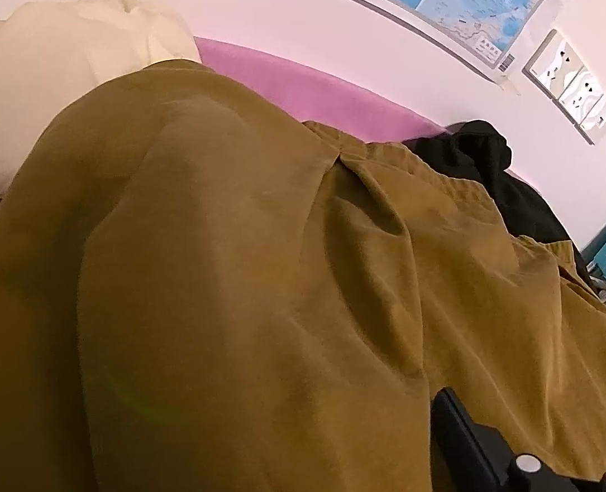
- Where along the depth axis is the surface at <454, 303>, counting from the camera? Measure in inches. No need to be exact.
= 6
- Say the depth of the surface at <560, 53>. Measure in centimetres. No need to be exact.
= 32
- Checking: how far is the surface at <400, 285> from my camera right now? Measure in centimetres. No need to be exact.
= 12
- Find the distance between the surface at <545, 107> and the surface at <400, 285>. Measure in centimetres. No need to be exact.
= 48
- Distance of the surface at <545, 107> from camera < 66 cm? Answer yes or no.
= yes
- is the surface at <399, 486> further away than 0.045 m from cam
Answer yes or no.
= yes
